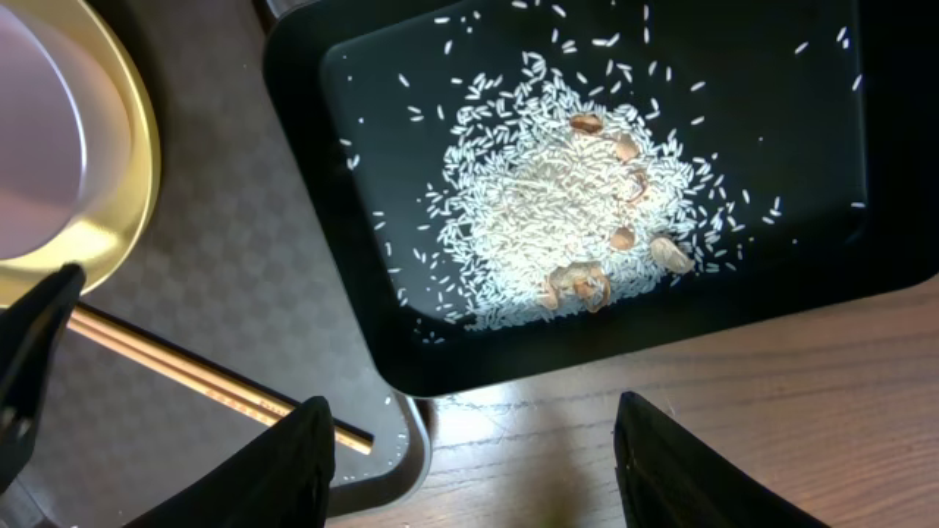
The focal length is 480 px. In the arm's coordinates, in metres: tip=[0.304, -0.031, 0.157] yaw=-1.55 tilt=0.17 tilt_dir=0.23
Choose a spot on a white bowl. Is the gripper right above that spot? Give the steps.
White bowl: at (56, 159)
Going straight down, the gripper lands at: (478, 247)
Error right in the picture ≈ -0.224 m
Error up in the picture ≈ 0.046 m
Picture right, in the arm's axes = (cos(yaw), sin(yaw)) = (cos(-1.55), sin(-1.55)) = (0.021, -1.000)
Picture up, in the arm's axes = (-sin(yaw), cos(yaw)) = (1.000, 0.021)
Move = error right × picture right + error up × picture up = -0.224 × (0.021, -1.000) + 0.046 × (1.000, 0.021) = (0.041, 0.225) m
Target = tip + move = (0.304, -0.031) + (0.041, 0.225) = (0.345, 0.194) m
Distance to move = √(0.041² + 0.225²) = 0.229 m
Lined up (within 0.02 m)? 0.229 ≥ 0.02, so no
